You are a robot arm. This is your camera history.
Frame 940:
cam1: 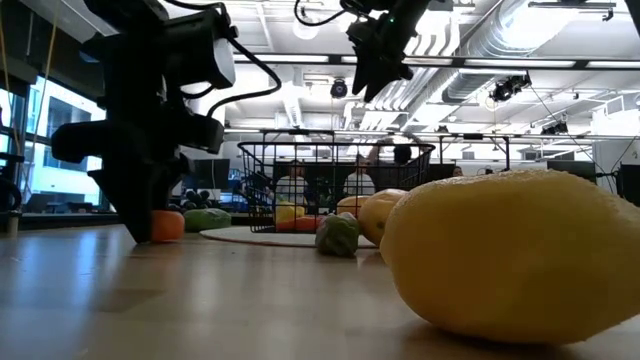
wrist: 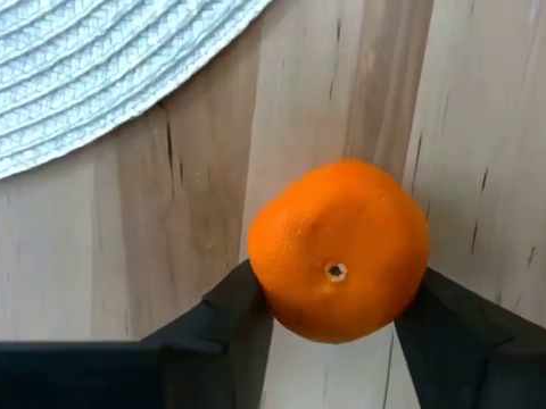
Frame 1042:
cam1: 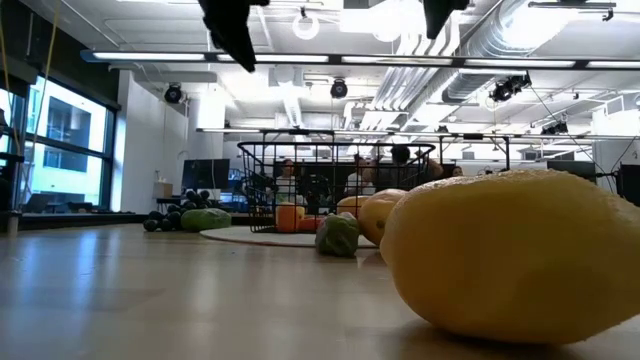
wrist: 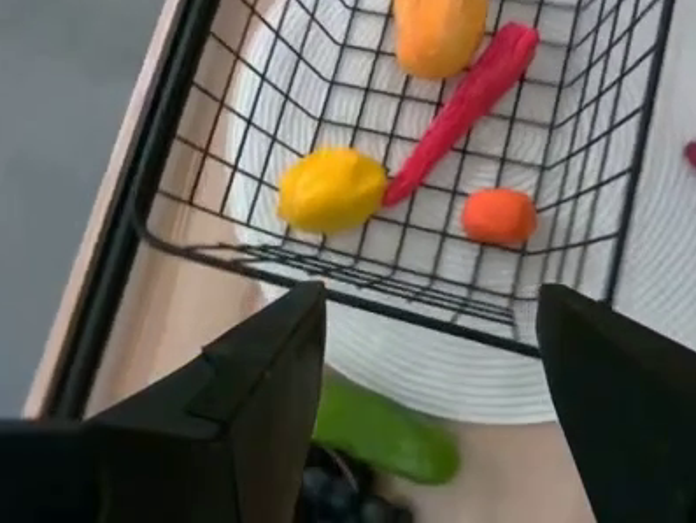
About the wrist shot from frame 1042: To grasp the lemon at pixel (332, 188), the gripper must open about 0.06 m.
